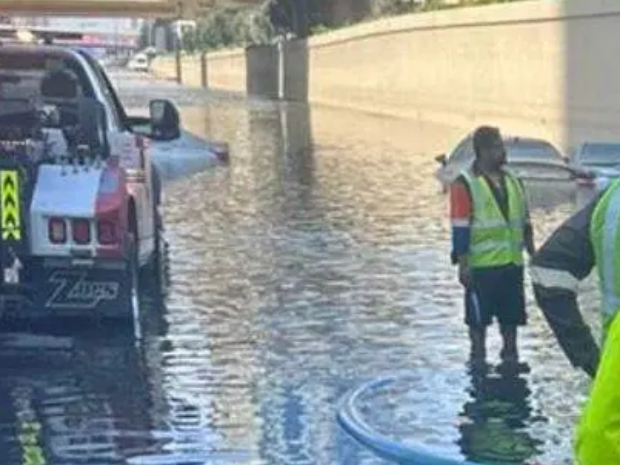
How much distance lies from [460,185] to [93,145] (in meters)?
3.24

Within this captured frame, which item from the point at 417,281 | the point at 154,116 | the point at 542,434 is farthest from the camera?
the point at 417,281

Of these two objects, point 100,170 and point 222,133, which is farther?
point 222,133

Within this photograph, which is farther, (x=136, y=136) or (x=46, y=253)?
(x=136, y=136)

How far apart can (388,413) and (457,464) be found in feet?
5.39

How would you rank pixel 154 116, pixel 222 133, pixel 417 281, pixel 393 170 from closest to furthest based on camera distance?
pixel 154 116 < pixel 417 281 < pixel 393 170 < pixel 222 133

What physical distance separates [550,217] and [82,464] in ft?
42.2

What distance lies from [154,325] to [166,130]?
1565 millimetres

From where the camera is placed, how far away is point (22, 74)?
1388 centimetres

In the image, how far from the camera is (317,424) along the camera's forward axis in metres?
9.52

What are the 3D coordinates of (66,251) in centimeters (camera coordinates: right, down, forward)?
(-159, 13, 1105)

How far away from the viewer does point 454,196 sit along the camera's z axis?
10261mm

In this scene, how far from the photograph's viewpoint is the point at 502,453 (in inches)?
340

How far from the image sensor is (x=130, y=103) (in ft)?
203

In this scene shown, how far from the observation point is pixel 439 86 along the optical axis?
58222mm

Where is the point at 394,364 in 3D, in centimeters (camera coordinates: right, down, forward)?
(58, 90, 1131)

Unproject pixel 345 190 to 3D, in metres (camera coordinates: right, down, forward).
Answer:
(0.59, -0.71, 27.72)

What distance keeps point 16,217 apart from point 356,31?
204 feet

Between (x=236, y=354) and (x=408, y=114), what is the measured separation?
52.1 metres

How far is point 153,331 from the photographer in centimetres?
1308

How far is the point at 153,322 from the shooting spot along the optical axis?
13.6 meters

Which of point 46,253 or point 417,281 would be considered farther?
point 417,281

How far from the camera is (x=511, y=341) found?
1092cm
